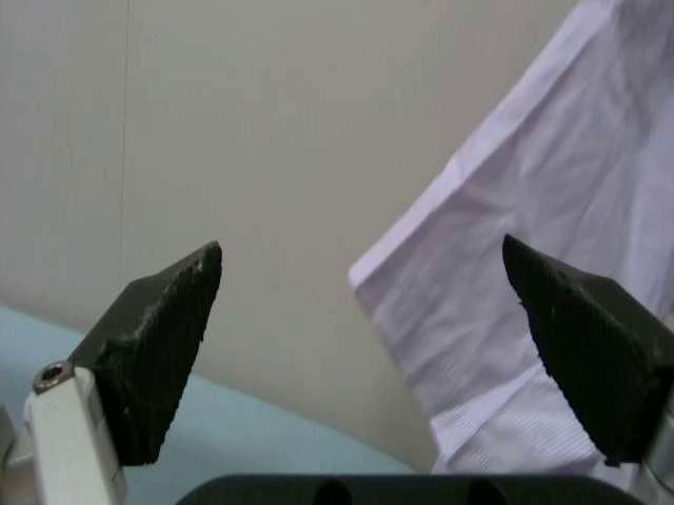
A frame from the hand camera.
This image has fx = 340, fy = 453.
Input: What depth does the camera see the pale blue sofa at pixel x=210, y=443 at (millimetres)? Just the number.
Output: 612
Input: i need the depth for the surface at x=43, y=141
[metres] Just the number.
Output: 0.626
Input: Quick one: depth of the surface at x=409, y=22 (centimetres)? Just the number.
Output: 50.8
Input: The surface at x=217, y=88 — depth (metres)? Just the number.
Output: 0.565
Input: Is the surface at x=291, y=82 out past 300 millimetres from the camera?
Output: Yes.
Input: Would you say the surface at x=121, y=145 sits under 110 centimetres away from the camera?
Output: Yes.
